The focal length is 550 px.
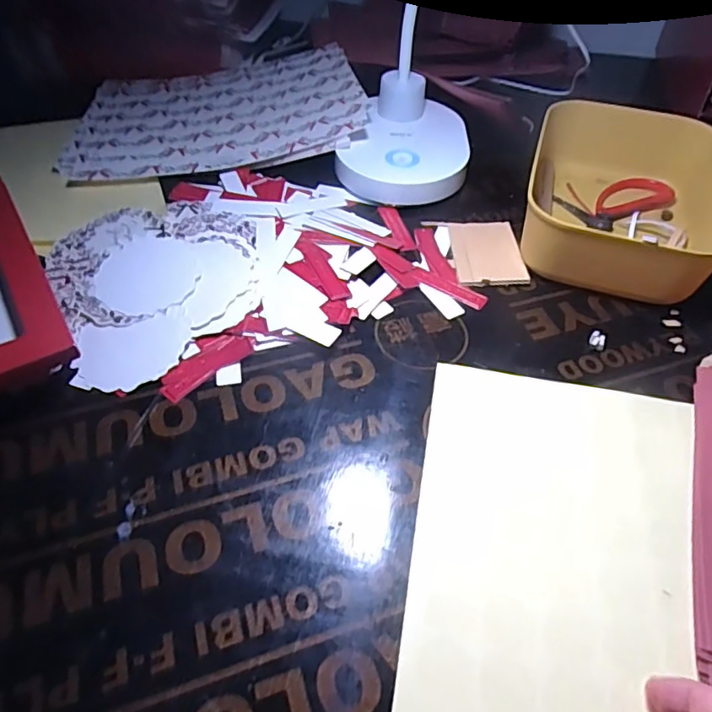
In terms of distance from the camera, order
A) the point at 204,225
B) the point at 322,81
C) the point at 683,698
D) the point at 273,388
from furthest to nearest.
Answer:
the point at 322,81
the point at 204,225
the point at 273,388
the point at 683,698

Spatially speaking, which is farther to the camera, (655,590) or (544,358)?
(544,358)

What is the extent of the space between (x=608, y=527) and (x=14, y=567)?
30.0 cm

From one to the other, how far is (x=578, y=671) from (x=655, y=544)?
0.080 metres

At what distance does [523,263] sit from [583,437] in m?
0.146

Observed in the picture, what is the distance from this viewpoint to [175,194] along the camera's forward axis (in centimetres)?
47.4

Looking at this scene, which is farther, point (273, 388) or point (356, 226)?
point (356, 226)

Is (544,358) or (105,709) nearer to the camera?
(105,709)

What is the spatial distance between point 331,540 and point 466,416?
0.111 metres

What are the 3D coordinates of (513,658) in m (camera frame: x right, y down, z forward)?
(0.070, 0.135, 0.244)

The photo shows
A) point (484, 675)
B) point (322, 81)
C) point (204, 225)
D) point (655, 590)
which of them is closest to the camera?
point (484, 675)

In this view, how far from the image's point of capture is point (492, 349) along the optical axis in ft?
1.192

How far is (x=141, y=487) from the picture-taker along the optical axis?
294 mm

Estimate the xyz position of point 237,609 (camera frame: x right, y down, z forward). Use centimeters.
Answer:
(-5.5, 11.8, 25.5)

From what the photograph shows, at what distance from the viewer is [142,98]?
588 mm

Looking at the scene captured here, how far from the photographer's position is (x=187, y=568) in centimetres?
26.8

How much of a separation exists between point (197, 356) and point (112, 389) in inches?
2.13

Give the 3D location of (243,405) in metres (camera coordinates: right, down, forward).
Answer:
(-0.068, 0.030, 0.330)

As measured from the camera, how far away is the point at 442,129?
19.86 inches

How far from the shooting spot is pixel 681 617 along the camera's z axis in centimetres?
25.4

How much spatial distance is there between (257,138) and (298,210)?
108mm

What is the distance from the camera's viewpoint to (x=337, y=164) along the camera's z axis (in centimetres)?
48.2

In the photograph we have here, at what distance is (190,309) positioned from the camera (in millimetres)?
371
